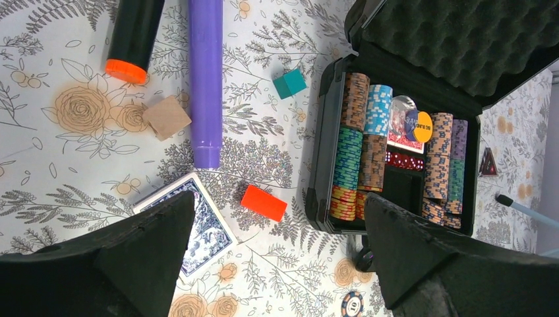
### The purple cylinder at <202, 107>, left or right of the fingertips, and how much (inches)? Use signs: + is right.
-2.9

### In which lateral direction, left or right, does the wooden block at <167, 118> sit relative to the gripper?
left

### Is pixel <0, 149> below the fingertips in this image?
no

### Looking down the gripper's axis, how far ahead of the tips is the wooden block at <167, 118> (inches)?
4.4

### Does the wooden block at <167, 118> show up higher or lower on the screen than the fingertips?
higher

